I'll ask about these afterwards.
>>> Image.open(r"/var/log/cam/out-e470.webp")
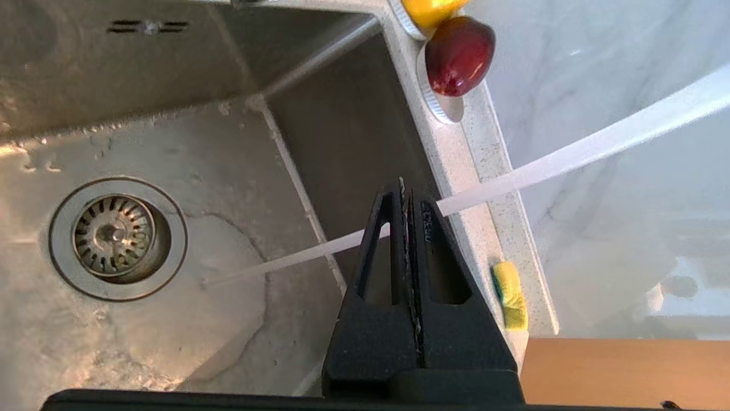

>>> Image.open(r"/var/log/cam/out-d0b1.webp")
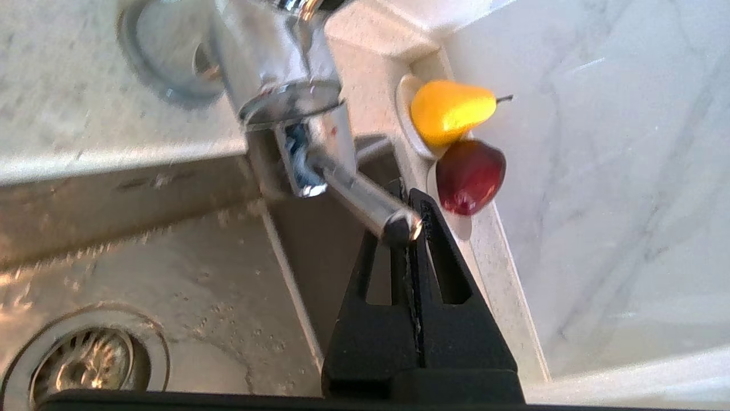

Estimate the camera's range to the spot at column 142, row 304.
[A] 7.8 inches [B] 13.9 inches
B
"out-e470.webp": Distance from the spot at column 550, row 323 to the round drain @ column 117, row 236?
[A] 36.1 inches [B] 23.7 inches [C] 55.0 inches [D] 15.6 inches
B
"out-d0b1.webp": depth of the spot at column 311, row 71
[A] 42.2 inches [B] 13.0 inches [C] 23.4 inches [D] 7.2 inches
D
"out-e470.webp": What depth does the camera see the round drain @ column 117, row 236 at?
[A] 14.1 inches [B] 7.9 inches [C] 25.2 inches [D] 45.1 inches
A
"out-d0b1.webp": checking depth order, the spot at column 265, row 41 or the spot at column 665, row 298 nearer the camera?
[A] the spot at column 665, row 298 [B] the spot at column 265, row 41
B
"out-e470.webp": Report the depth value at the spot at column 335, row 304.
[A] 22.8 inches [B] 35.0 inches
A
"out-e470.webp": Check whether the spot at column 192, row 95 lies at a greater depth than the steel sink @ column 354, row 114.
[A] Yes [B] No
B
